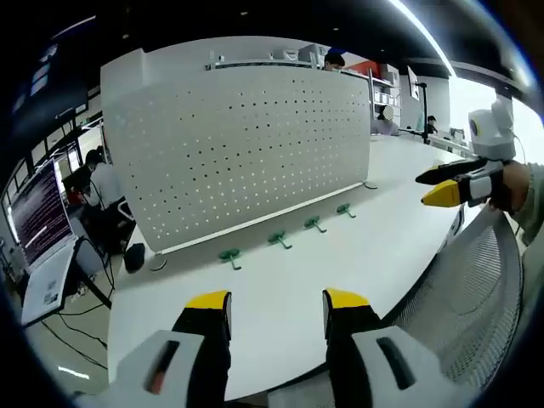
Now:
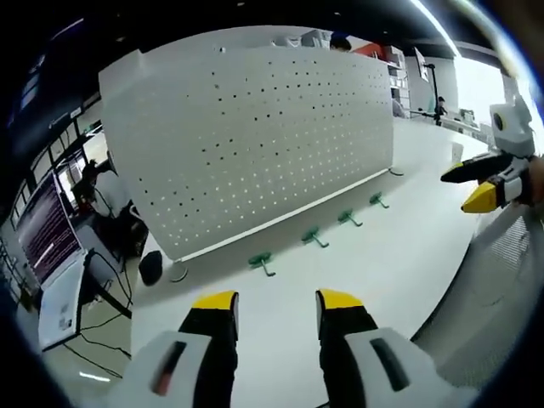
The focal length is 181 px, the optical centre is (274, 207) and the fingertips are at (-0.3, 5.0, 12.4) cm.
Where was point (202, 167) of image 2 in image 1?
[188, 169]
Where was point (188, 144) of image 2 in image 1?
[179, 149]
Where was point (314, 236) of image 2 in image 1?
[279, 239]
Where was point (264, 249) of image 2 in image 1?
[233, 246]
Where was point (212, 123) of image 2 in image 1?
[205, 131]
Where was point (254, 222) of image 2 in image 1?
[228, 223]
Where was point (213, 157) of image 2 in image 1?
[199, 162]
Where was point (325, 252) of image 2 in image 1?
[289, 253]
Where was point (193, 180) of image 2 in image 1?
[178, 181]
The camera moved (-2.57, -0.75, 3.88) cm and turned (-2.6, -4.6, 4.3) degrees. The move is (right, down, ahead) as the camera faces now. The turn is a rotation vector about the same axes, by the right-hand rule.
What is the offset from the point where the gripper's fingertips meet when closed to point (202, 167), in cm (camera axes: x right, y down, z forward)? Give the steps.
Match in image 1: (188, 169)
Lens distortion: small
Without the rotation = (188, 169) rotated by (2.6, 4.6, -4.3) degrees = (202, 168)
Parallax in y = 168 - 167 = 1 px, too small to triangulate
Depth: about 29.2 cm
Right of the camera: about -12.6 cm
Down from the camera: about -7.1 cm
From the fingertips = (right, down, depth) - fingertips = (-12.6, -7.1, 29.2) - (-0.3, 5.0, 12.4) = (-12.3, -12.1, 16.8) cm
Would closing now pinch that exact spot? no
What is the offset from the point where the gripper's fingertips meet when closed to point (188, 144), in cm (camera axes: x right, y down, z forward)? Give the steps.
Match in image 1: (179, 149)
Lens distortion: too large to triangulate
Depth: about 26.5 cm
Right of the camera: about -14.6 cm
Down from the camera: about -10.6 cm
From the fingertips = (right, down, depth) - fingertips = (-14.6, -10.6, 26.5) - (-0.3, 5.0, 12.4) = (-14.3, -15.6, 14.1) cm
Would closing now pinch that exact spot? no
